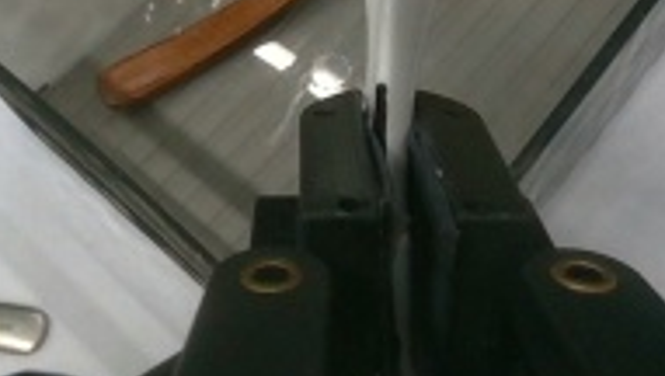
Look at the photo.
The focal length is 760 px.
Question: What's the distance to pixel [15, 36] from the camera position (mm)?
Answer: 222

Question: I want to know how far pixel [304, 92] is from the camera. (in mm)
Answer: 236

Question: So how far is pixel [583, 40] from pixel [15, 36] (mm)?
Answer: 173

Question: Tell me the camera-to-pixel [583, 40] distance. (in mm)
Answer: 233

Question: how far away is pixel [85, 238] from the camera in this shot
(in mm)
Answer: 224

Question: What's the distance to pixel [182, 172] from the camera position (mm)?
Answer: 230

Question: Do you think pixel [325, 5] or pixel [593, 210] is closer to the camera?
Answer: pixel [593, 210]

